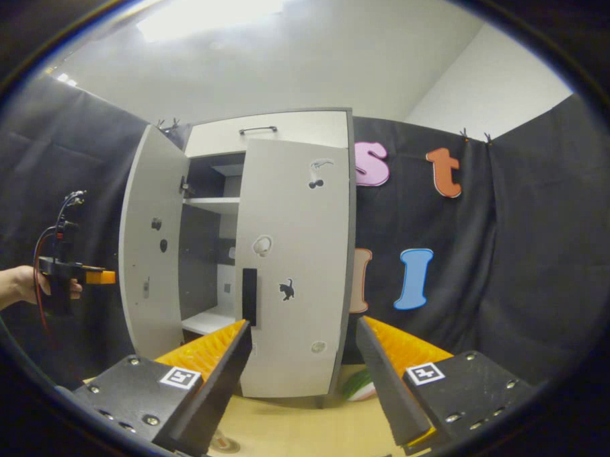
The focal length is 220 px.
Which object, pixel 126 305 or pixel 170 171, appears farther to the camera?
pixel 170 171

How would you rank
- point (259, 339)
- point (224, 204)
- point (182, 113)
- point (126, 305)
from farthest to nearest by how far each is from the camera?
point (182, 113) → point (224, 204) → point (259, 339) → point (126, 305)

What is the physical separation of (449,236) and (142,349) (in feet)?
3.874

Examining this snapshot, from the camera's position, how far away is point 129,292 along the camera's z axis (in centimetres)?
32.3

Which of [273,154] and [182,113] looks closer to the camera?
[273,154]

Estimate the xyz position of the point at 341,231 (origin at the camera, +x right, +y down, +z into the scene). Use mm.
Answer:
(86, 8, 492)

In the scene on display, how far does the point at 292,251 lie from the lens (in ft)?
1.594

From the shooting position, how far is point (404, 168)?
861 mm

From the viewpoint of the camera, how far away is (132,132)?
692mm

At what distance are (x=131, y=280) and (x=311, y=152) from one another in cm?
53.6

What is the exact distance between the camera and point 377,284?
2.712 feet

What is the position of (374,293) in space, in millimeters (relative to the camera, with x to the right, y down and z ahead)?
(292, 304, 824)

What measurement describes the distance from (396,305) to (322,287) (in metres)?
0.534

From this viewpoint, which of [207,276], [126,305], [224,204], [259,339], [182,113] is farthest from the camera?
[182,113]

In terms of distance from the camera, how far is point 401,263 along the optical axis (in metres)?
0.827

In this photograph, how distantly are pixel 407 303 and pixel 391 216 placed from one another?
0.437 metres

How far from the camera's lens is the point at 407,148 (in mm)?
880

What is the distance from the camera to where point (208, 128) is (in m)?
0.586

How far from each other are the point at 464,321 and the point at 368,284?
23.20 inches

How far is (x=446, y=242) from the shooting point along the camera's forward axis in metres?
0.817

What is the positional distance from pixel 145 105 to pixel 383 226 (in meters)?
2.946

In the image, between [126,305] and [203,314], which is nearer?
[126,305]

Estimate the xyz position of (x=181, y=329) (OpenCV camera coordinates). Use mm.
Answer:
(-385, 359, 525)
